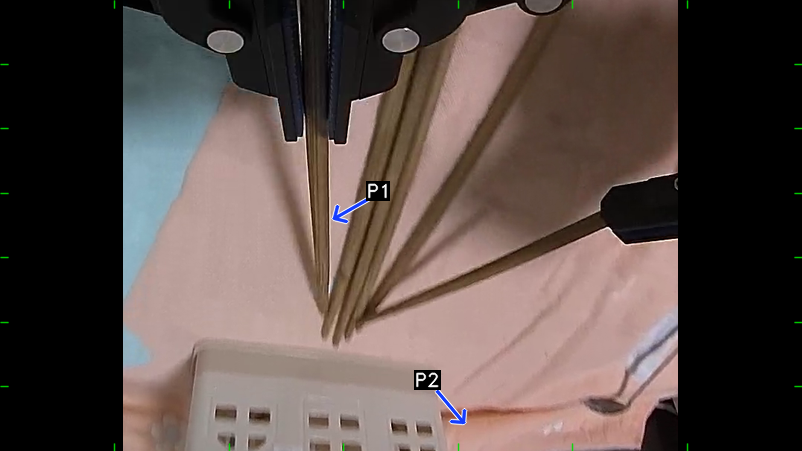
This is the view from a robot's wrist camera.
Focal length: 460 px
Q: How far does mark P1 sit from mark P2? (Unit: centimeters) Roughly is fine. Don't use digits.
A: twenty-nine centimetres
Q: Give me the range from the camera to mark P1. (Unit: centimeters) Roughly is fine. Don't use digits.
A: twenty-three centimetres
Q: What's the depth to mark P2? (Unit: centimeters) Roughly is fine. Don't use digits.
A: forty-two centimetres
